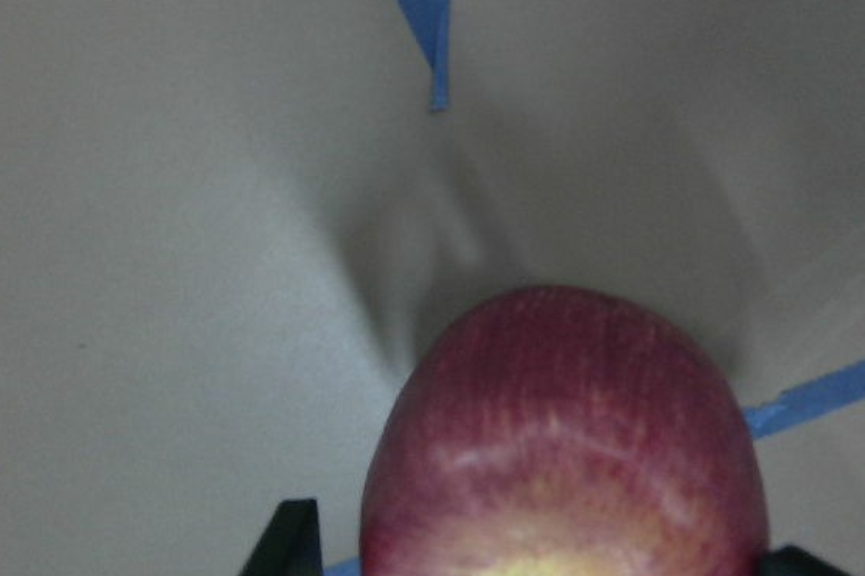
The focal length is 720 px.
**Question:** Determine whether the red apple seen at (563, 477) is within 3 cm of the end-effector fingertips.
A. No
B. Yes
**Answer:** A.

